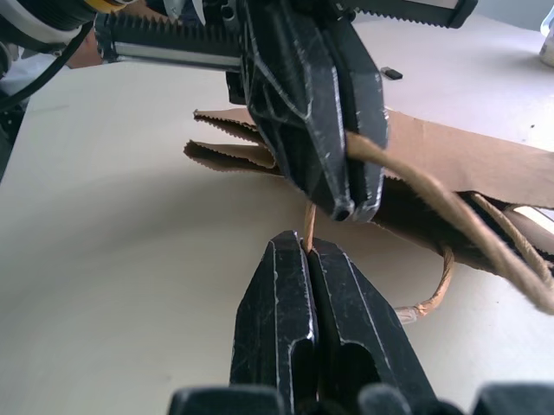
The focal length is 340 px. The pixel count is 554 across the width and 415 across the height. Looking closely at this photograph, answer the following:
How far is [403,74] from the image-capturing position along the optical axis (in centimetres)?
42.1

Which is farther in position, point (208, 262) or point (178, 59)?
point (208, 262)

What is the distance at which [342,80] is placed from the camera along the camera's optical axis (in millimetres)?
82

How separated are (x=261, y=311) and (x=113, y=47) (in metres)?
0.098

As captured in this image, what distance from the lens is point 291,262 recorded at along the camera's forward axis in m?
0.073

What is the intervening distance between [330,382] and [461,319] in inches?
5.37

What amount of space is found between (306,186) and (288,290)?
0.077ft

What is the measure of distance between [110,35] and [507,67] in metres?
0.491

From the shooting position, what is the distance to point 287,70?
0.263 feet

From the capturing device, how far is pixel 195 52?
0.109 meters

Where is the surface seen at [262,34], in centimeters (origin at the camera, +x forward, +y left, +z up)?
(8.9, 0.3, 4.5)

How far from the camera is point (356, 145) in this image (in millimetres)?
72

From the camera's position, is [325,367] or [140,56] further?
[140,56]

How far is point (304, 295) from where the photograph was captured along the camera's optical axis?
0.065 meters

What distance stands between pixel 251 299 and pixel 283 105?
0.044m

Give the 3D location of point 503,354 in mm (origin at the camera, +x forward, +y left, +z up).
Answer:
(154, -104, -66)

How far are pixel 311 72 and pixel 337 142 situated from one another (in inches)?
0.73

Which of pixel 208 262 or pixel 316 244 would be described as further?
pixel 208 262

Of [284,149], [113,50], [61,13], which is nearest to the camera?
[284,149]

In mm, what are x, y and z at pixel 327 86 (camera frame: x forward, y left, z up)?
(76, -12, 27)

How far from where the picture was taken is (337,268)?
73 millimetres

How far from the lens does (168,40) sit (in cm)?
10.9

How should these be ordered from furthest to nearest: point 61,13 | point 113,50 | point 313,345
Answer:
point 61,13 → point 113,50 → point 313,345
